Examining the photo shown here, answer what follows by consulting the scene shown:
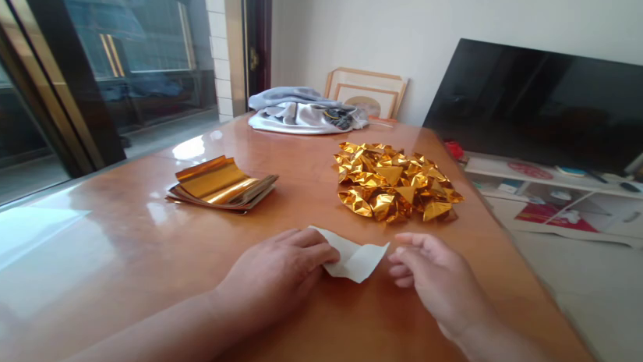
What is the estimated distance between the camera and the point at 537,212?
1.590m

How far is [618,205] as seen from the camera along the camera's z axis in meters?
1.315

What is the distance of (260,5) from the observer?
106.4 centimetres

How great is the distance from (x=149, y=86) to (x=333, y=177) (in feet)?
3.426

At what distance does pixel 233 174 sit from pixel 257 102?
1.989ft

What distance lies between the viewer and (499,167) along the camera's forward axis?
1365 millimetres

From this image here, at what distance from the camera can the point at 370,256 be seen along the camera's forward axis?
0.346 meters

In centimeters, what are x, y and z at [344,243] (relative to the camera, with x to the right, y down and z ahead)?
(3.8, 12.7, 40.0)

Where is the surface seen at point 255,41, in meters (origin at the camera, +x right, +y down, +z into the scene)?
(-0.321, -0.916, 1.184)

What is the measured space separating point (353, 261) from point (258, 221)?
7.13 inches

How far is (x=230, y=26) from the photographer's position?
3.685ft

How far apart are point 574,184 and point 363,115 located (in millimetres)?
1330

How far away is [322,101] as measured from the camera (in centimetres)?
96.1

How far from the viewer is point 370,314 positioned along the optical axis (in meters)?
0.336

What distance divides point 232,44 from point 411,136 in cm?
112.7

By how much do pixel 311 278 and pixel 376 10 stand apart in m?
1.626

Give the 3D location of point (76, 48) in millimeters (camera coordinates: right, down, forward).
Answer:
(-529, -386, 577)

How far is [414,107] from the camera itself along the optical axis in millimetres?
1378
